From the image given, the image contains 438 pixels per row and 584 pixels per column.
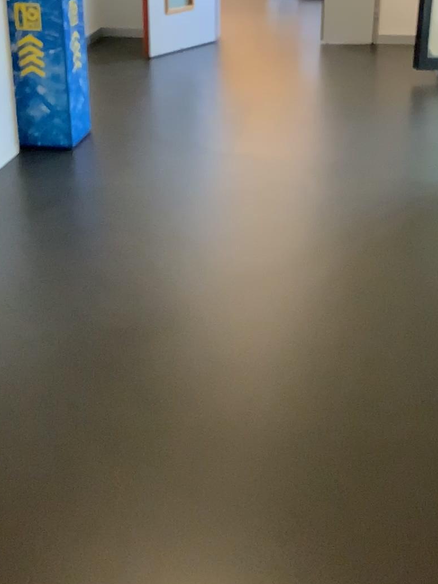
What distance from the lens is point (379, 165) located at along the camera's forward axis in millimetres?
4414

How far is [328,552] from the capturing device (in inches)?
79.6

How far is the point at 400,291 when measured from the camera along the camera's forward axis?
3.19 m

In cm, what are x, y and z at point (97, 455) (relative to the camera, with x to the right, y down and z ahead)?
(-31, 41, 234)

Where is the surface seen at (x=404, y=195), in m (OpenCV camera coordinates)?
(0.83, -0.43, 4.05)

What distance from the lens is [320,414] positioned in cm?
251

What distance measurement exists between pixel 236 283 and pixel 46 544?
4.62 ft

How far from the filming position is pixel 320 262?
341 centimetres

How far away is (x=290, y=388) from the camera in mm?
2632

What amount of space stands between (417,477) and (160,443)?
654mm

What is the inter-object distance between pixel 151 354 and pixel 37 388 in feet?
1.20

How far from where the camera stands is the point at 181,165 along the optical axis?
444 cm

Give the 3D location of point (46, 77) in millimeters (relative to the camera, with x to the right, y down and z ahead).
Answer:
(-863, -1076, 4523)

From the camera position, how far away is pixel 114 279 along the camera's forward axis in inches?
130

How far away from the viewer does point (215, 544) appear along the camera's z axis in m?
2.05
